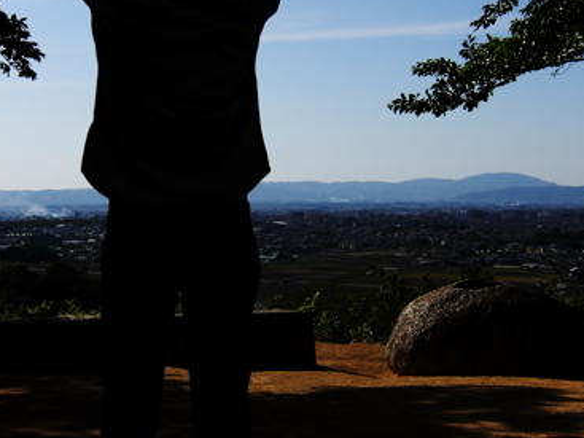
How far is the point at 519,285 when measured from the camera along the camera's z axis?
34.1 feet

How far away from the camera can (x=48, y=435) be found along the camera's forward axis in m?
5.10

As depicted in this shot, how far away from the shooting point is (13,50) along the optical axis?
890cm

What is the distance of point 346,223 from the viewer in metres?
46.6

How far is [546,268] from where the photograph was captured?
2283cm

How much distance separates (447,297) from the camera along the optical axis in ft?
34.1

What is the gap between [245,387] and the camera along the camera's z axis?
8.21 feet

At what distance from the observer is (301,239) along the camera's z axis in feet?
110
